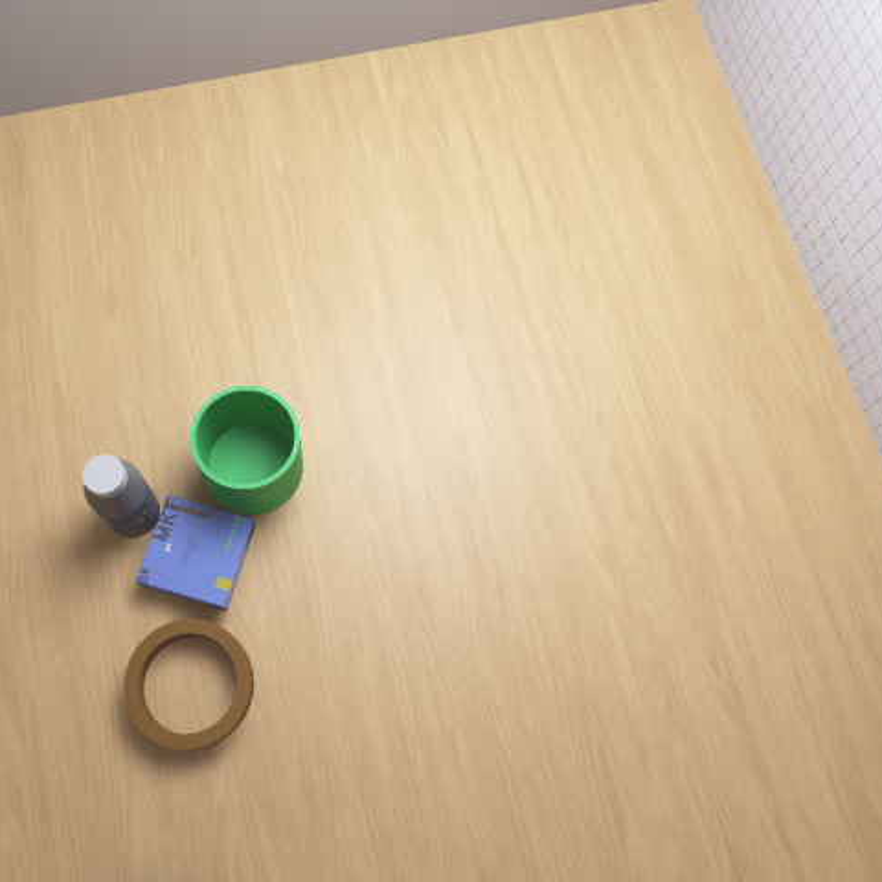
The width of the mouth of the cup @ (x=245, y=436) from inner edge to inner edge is 7.7 centimetres.
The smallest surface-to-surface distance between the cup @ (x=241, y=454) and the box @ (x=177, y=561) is 0.7 centimetres.
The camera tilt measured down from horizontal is 71°.
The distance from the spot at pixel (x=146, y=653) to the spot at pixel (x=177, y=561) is 7.5 centimetres.
